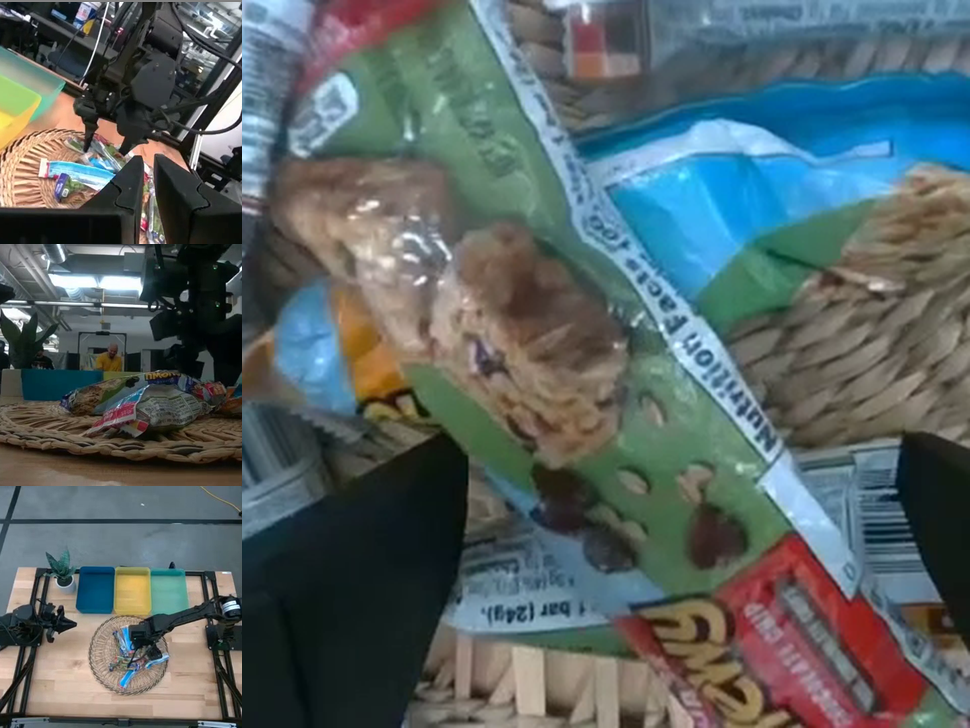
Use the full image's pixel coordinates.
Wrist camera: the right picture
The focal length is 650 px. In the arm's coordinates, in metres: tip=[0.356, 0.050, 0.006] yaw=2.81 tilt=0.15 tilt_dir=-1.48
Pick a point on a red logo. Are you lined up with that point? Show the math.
Red logo: at (801, 640)
Spot straight below the gripper: (677, 471)
Gap right in the image ≈ 0.016 m
Gap up in the image ≈ -0.012 m
Image right, in the arm's axes = (cos(yaw), sin(yaw)) = (cos(2.81), sin(2.81)) = (-0.946, 0.326)
Image up, in the arm's axes = (-sin(yaw), cos(yaw)) = (-0.326, -0.946)
Move = gap right × image right + gap up × image up = 0.016 × (-0.946, 0.326) + (-0.012) × (-0.326, -0.946) = (-0.011, 0.017) m
Goal = tip + move = (0.356, 0.050) + (-0.011, 0.017) = (0.345, 0.067) m
Length of the move = √((-0.011)² + 0.017²) = 0.02025 m
Lined up (within 0.02 m)? 0.02025 ≥ 0.02, so no
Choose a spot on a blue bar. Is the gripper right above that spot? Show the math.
Blue bar: at (776, 203)
Spot straight below the gripper: (677, 471)
Gap right in the image ≈ 0.010 m
Gap up in the image ≈ 0.044 m
Image right, in the arm's axes = (cos(yaw), sin(yaw)) = (cos(2.81), sin(2.81)) = (-0.946, 0.326)
Image up, in the arm's axes = (-sin(yaw), cos(yaw)) = (-0.326, -0.946)
Move = gap right × image right + gap up × image up = 0.010 × (-0.946, 0.326) + 0.044 × (-0.326, -0.946) = (-0.024, -0.038) m
Goal = tip + move = (0.356, 0.050) + (-0.024, -0.038) = (0.332, 0.012) m
Length of the move = √((-0.024)² + (-0.038)²) = 0.045 m
Lined up (within 0.02 m)? 0.045 ≥ 0.02, so no
